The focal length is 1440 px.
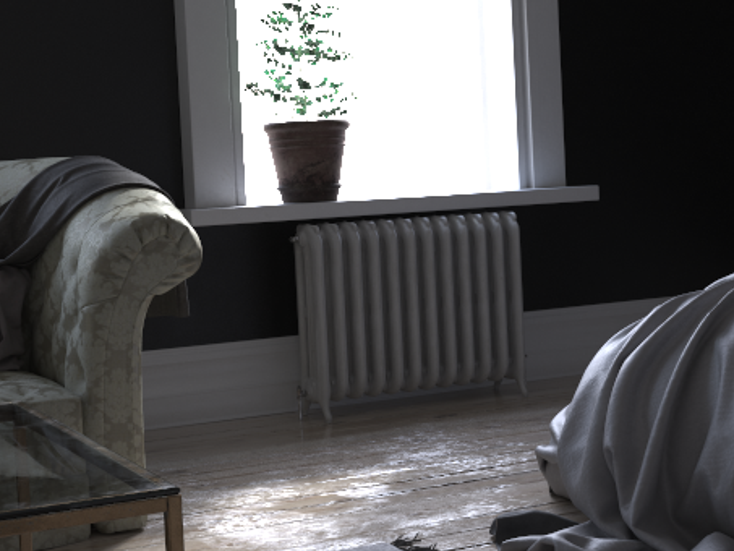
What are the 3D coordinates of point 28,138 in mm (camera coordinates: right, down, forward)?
(-1367, -553, 5763)

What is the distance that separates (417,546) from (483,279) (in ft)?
8.12

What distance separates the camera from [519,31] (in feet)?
21.8

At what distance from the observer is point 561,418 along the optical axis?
430 centimetres

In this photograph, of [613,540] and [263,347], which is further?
[263,347]

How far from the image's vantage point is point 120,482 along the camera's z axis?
2.30 meters

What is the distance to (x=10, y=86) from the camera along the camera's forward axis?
5.72 m

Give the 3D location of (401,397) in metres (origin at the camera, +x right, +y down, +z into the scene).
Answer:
(0.15, 0.55, 6.52)

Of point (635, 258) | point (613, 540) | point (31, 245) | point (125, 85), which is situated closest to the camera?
point (613, 540)

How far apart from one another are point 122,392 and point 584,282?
3.28 m

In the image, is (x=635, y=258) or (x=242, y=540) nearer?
(x=242, y=540)

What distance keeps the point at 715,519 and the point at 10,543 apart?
6.36 ft

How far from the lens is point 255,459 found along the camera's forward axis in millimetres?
5294

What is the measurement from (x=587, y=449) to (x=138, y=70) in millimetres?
2882

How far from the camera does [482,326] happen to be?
20.7 ft

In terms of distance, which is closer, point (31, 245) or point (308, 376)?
point (31, 245)

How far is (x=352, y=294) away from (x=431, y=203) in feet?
1.85

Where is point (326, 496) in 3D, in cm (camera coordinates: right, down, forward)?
(-13, 71, 464)

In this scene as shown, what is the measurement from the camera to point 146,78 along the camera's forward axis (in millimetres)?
5967

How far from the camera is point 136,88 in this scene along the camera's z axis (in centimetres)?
595

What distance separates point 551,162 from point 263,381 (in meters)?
1.71

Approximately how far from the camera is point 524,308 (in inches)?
269

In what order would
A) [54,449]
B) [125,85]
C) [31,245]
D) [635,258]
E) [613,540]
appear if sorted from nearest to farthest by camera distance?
[54,449]
[613,540]
[31,245]
[125,85]
[635,258]
